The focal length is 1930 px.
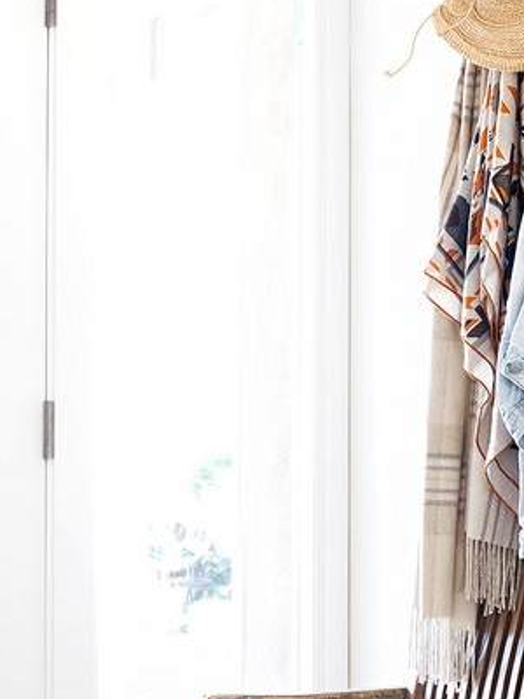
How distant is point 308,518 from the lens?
3873 millimetres

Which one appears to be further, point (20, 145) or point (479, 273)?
point (20, 145)

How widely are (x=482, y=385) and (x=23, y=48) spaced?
3.99 ft

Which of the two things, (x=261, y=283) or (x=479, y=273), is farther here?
(x=261, y=283)

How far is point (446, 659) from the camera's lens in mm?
3138

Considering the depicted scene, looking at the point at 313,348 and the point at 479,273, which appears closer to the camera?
the point at 479,273

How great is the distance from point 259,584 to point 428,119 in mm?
976

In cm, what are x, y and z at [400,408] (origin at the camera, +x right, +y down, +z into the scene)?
(27, 11, 372)

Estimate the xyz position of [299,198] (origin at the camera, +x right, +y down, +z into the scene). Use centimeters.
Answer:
(8, -31, 396)

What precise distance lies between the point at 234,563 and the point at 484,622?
0.80 meters

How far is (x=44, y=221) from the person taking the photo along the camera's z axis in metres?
3.74

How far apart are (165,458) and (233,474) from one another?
143 millimetres

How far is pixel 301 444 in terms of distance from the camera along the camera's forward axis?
3.91 metres

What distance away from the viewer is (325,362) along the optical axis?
3.90 metres

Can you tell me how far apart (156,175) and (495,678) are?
4.28 ft

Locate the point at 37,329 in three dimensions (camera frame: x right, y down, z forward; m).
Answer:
(-0.42, -0.04, 3.72)

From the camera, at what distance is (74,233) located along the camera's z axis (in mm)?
3726

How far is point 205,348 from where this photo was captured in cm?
387

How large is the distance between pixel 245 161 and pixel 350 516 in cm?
74

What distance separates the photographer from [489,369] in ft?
10.0

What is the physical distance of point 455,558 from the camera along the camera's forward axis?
10.2 ft
